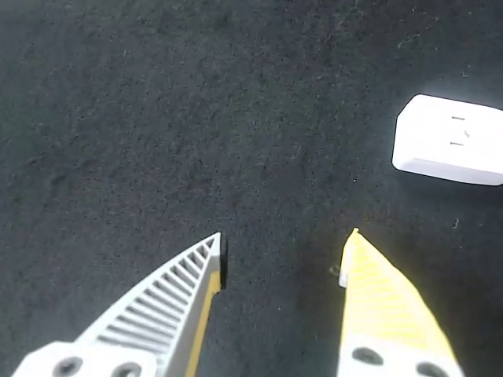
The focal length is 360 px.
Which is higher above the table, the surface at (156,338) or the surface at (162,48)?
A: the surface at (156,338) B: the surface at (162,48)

A

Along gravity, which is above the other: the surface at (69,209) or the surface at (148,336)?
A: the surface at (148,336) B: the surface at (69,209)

A

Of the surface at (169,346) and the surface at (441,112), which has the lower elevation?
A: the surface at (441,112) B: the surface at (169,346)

A

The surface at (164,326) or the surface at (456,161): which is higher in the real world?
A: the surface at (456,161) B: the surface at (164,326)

B

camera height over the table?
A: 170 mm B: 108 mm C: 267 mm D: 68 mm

A

